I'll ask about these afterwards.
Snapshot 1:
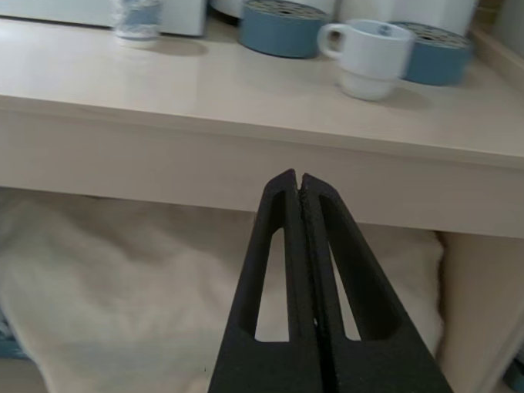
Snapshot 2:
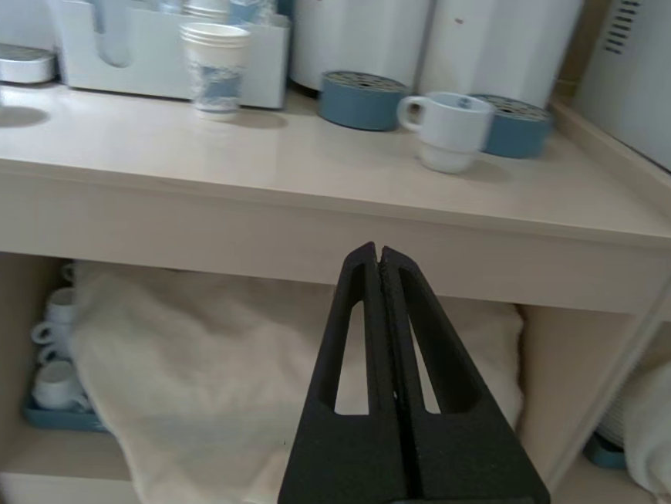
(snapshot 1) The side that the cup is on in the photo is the right.
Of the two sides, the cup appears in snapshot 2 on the right.
